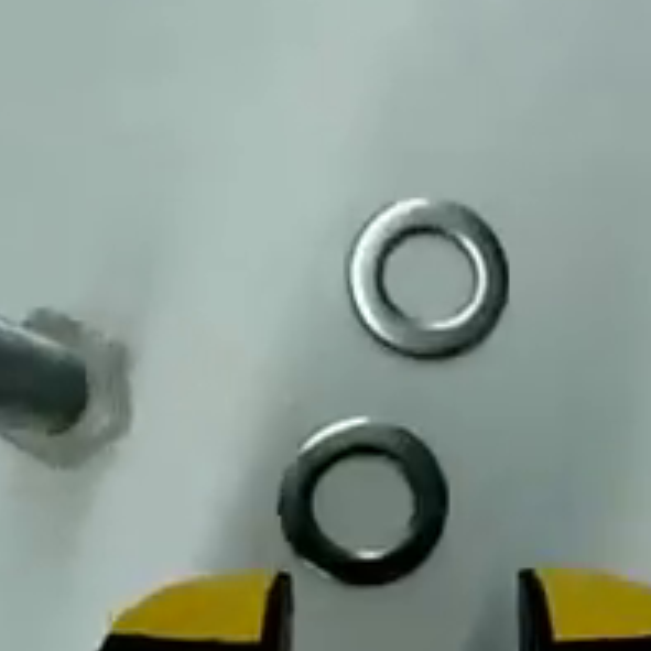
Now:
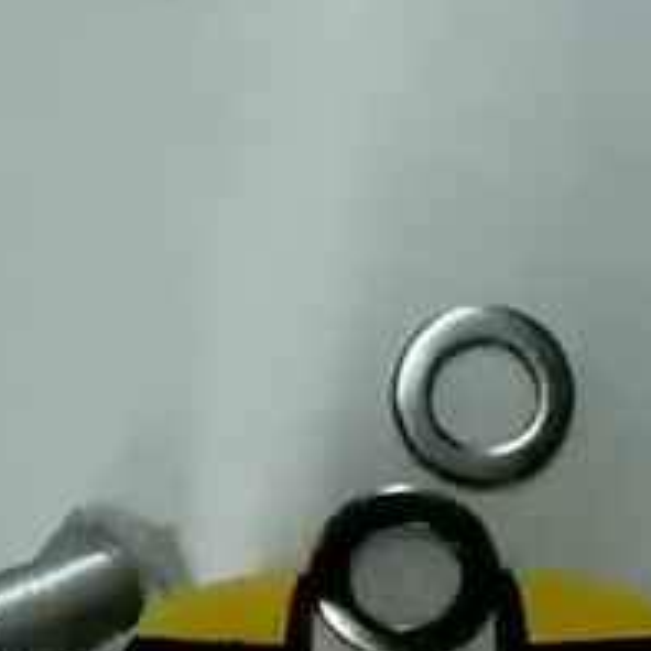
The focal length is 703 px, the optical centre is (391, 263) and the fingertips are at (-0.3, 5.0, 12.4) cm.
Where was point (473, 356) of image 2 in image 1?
[424, 241]
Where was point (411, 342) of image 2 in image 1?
[371, 220]
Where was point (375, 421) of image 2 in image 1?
[329, 282]
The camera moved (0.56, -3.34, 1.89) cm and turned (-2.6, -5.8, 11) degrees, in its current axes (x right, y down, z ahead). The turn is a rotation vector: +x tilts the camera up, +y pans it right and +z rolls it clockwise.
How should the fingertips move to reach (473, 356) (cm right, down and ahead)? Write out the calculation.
In image 1: (424, 241)
Lens distortion: small
With the camera's turn undone = (424, 241) rotated by (2.6, 5.8, -11) degrees = (488, 196)
Shift in y = 196 - 356 = -160 px
Pixels from centre = 196 - 263 = -67 px
Depth = (focal length * move down - pixels from centre * move ahead) / shift = (703 * (-3.34) - (-67) * 1.89) / (-160) = (-2348.02 - (-126.63)) / (-160) = -2221.39 / (-160) = 13.9 cm
Right of the camera = (x - centre x) * depth / focal length = (473 - 391) * 13.9 / 703 = 1.6 cm
Down from the camera = (y - centre y) * depth / focal length = (356 - 263) * 13.9 / 703 = 1.8 cm
From the fingertips = (right, down, depth) - fingertips = (1.6, 1.8, 13.9) - (-0.3, 5.0, 12.4) = (1.9, -3.2, 1.5) cm
Between the fingers? no
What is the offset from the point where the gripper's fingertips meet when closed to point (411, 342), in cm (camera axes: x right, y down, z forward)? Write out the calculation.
In image 1: (371, 220)
Lens distortion: small
With the camera's turn undone = (371, 220) rotated by (2.6, 5.8, -11) degrees = (431, 186)
Shift in y = 186 - 342 = -156 px
Pixels from centre = 186 - 263 = -77 px
Depth = (focal length * move down - pixels from centre * move ahead) / shift = (703 * (-3.34) - (-77) * 1.89) / (-156) = (-2348.02 - (-145.53)) / (-156) = -2202.49 / (-156) = 14.1 cm
Right of the camera = (x - centre x) * depth / focal length = (411 - 391) * 14.1 / 703 = 0.4 cm
Down from the camera = (y - centre y) * depth / focal length = (342 - 263) * 14.1 / 703 = 1.6 cm
From the fingertips = (right, down, depth) - fingertips = (0.4, 1.6, 14.1) - (-0.3, 5.0, 12.4) = (0.7, -3.4, 1.7) cm
Between the fingers? no
